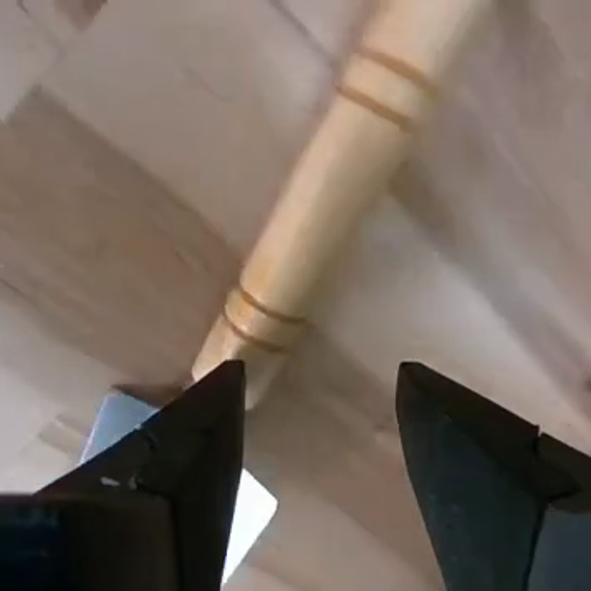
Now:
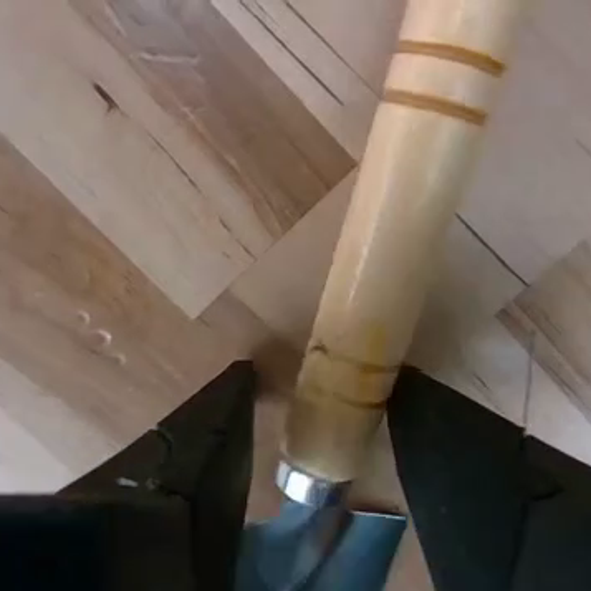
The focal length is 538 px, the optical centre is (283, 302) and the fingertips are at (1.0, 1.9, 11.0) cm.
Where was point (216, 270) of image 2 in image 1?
[19, 59]
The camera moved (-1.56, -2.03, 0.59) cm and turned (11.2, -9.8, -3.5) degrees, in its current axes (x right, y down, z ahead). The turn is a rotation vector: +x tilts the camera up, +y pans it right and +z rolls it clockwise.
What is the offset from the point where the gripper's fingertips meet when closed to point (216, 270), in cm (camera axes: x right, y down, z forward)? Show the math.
Same point in image 1: (19, 59)
Lens distortion: small
Corrected for the turn = (19, 59) rotated by (-11.2, 9.8, 3.5) degrees = (148, 176)
Shift in y = 176 − 270 = -94 px
Pixels from centre = 176 − 302 = -126 px
Depth = (focal length × move down − pixels from centre × move ahead) ÷ shift = (538 × (-2.03) − (-126) × 0.59) ÷ (-94) = (-1092.14 − (-74.34)) ÷ (-94) = -1017.8 ÷ (-94) = 10.8 cm
Right of the camera = (x − centre x) × depth ÷ focal length = (216 − 283) × 10.8 ÷ 538 = -1.3 cm
Down from the camera = (y − centre y) × depth ÷ focal length = (270 − 302) × 10.8 ÷ 538 = -0.6 cm
Offset = (right, down, depth) − fingertips = (-1.3, -0.6, 10.8) − (1.0, 1.9, 11.0) = (-2.3, -2.5, -0.2) cm
Is that point where the fingertips would close? no
